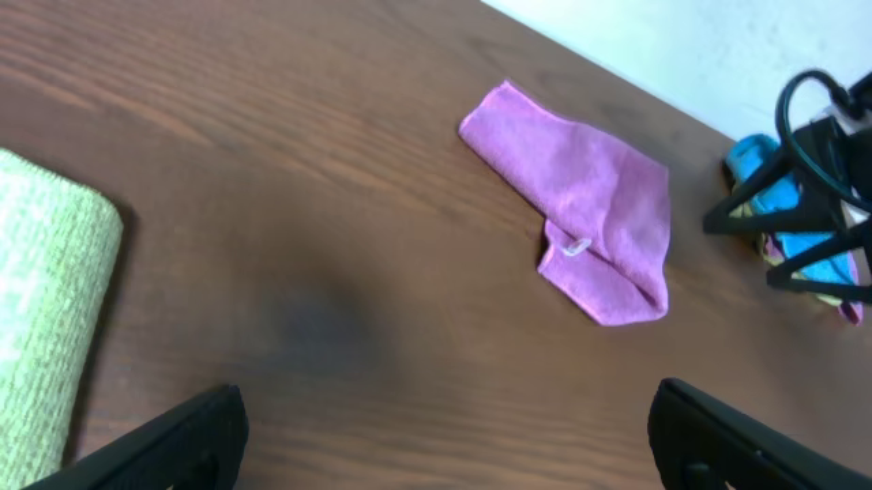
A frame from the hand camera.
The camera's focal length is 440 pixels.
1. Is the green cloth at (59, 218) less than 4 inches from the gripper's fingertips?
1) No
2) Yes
1)
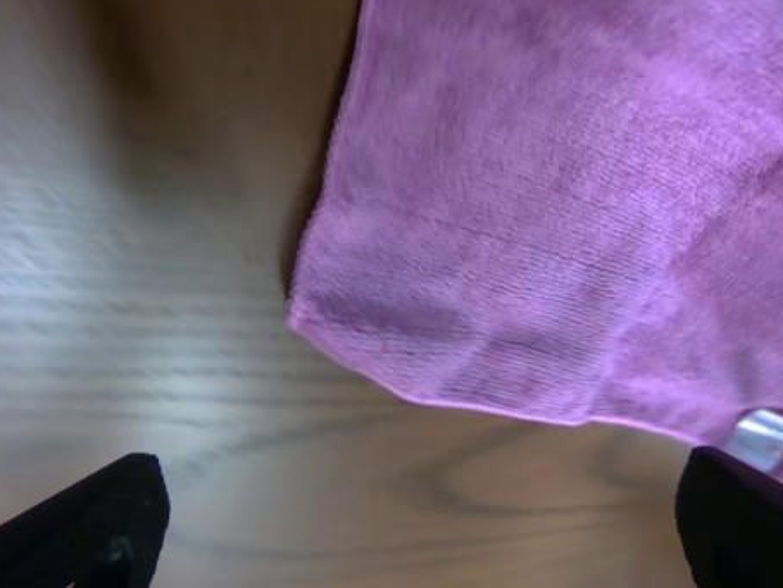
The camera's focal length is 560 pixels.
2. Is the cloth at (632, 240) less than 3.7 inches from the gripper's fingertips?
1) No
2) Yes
1)
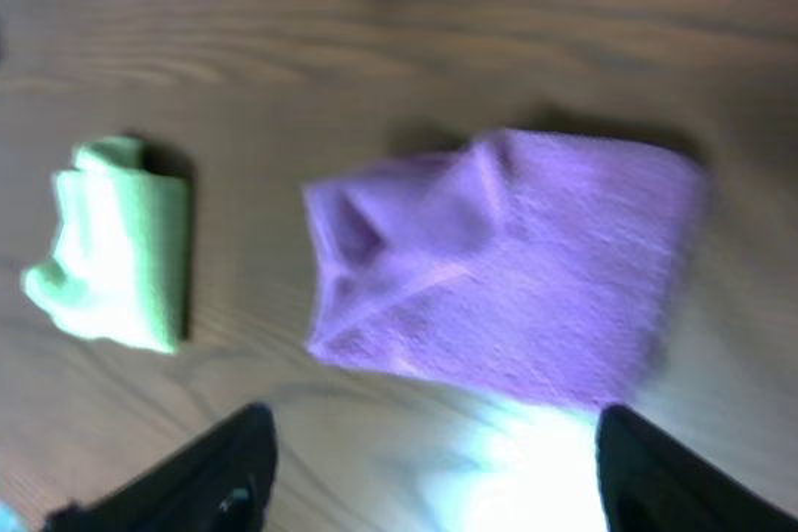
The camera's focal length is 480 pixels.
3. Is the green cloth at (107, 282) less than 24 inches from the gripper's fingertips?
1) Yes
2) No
1)
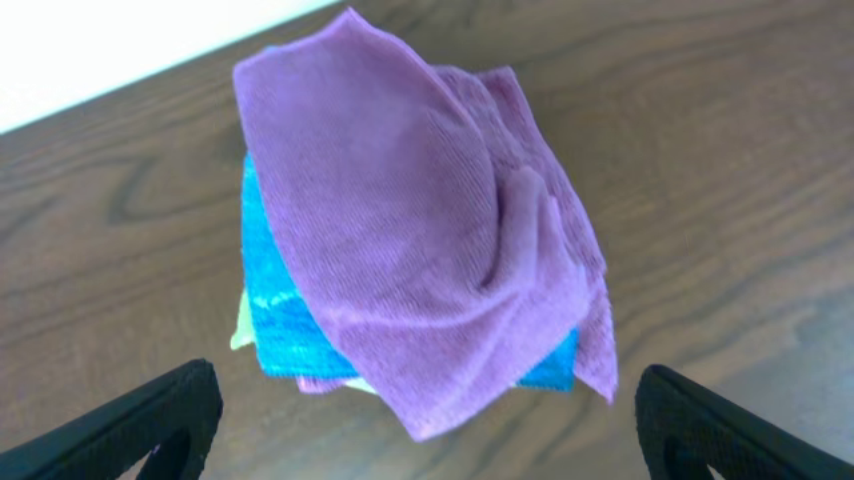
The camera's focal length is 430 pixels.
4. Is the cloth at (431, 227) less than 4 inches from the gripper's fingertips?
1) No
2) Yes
1)
